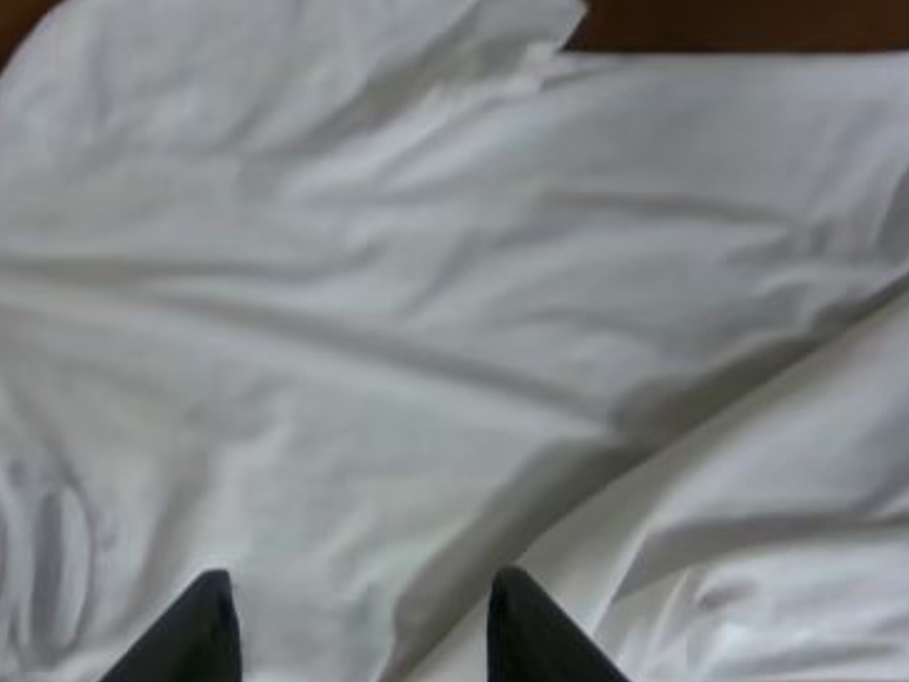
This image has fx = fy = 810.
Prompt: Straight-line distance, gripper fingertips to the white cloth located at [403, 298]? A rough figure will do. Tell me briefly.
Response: Looks like 0.27 m.

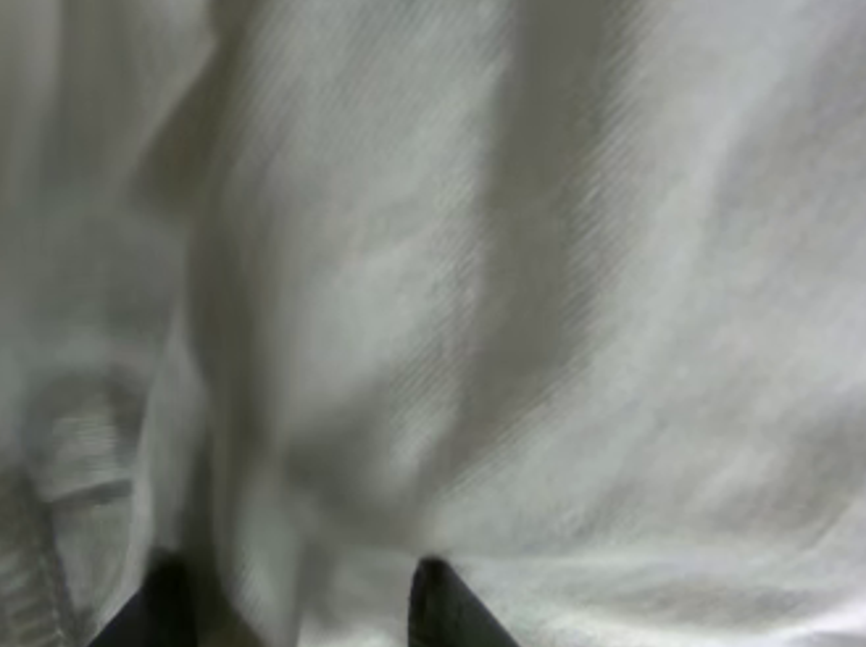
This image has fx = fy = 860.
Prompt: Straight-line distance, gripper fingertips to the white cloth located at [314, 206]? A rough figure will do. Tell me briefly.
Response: Looks like 0.05 m.

